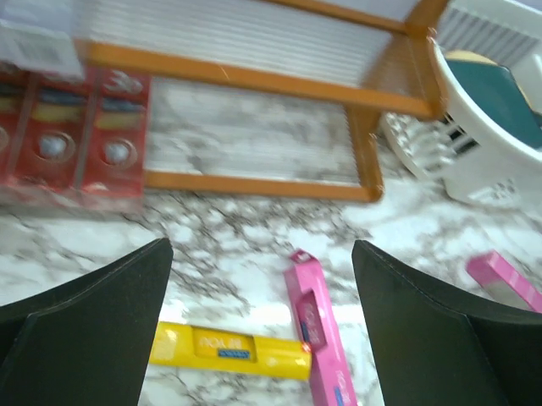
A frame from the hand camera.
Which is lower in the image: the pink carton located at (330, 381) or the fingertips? The pink carton located at (330, 381)
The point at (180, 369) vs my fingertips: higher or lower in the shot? Lower
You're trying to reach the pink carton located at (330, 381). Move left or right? Right
